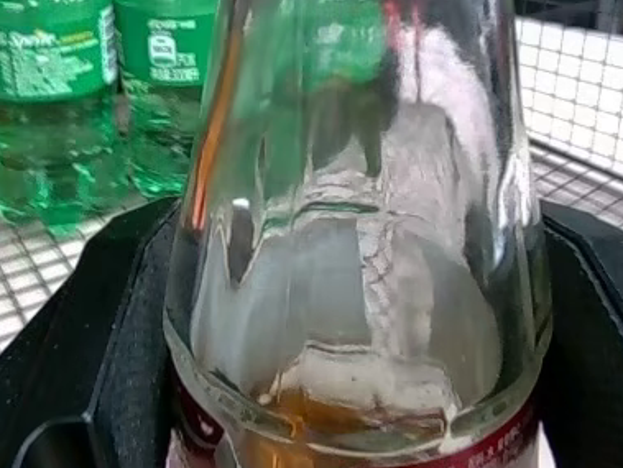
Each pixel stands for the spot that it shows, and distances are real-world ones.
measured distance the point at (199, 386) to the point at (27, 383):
1.9 centimetres
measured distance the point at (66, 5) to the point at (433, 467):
23.6 centimetres
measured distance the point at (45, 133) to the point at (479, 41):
23.9 centimetres
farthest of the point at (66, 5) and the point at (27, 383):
The point at (66, 5)
